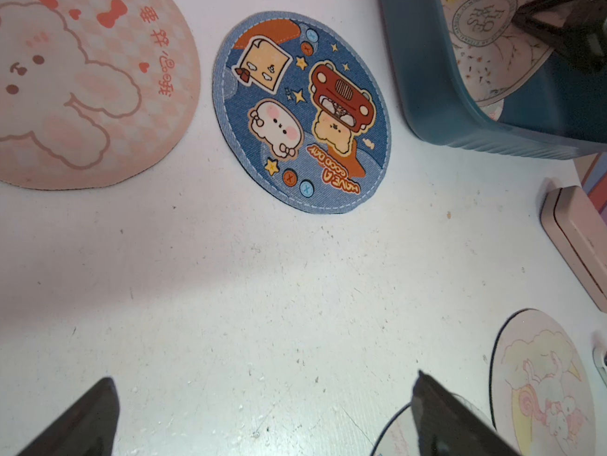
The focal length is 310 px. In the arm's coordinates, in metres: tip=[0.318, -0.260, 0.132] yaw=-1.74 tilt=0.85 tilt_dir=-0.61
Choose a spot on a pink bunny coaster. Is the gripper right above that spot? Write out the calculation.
Pink bunny coaster: pixel (35, 55)
Spot straight below the gripper: (179, 352)
Gap right in the picture ≈ -0.103 m
Gap up in the picture ≈ 0.170 m
Picture right, in the arm's axes = (cos(yaw), sin(yaw)) = (cos(-1.74), sin(-1.74)) = (-0.168, -0.986)
Picture up, in the arm's axes = (-sin(yaw), cos(yaw)) = (0.986, -0.168)
Move = gap right × picture right + gap up × picture up = -0.103 × (-0.168, -0.986) + 0.170 × (0.986, -0.168) = (0.185, 0.073) m
Goal = tip + move = (0.318, -0.260) + (0.185, 0.073) = (0.503, -0.187) m
Length of the move = √(0.185² + 0.073²) = 0.199 m
Lined up (within 0.02 m)? 0.199 ≥ 0.02, so no
